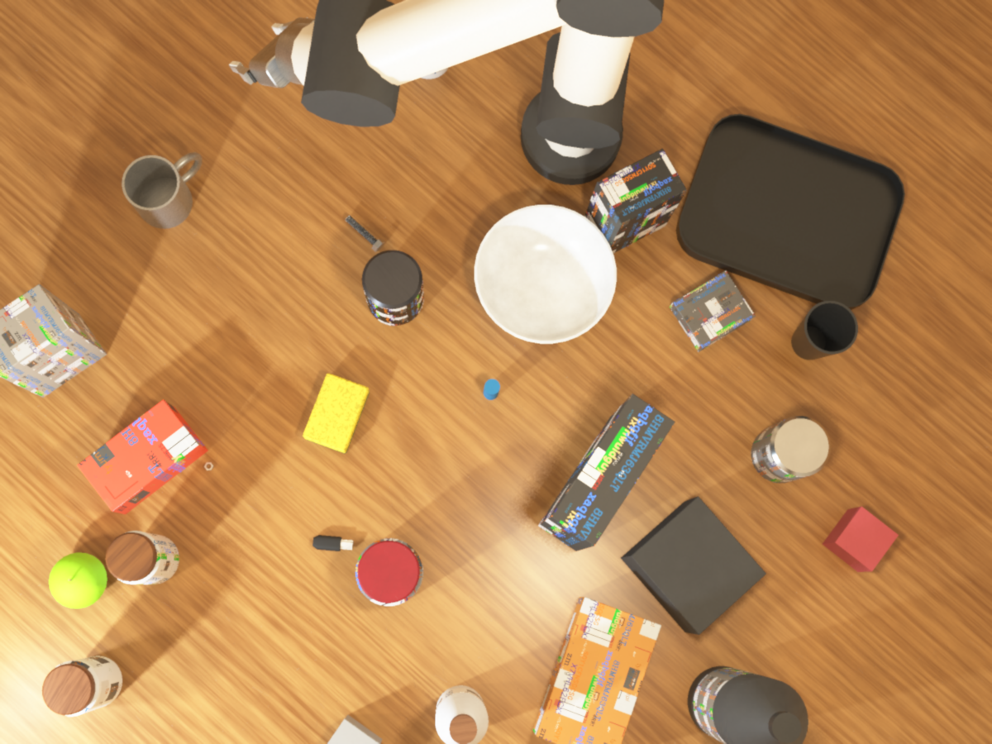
> Let me know whether the box near (607, 474) is farther from the camera than 0.62 m. Write 1 for yes and 0 for no.
1
> what is distance of the bottle near (461, 716) to the camera
Roughly 1.39 m.
> How far does the plug near (331, 543) lie from the point of view of this shot?
Roughly 1.63 m.
> At what distance from the camera does the surface at (360, 412) appear?
Roughly 1.65 m.
> What is the depth value of the surface at (830, 121)?
Roughly 1.76 m.
> What's the camera depth reading for the surface at (573, 264)?
Roughly 1.71 m.
> Work out how far the bottle near (461, 716) is from the plug near (331, 543).
Roughly 0.33 m.
> How far back from the lens is the surface at (817, 308)?
Roughly 1.63 m.
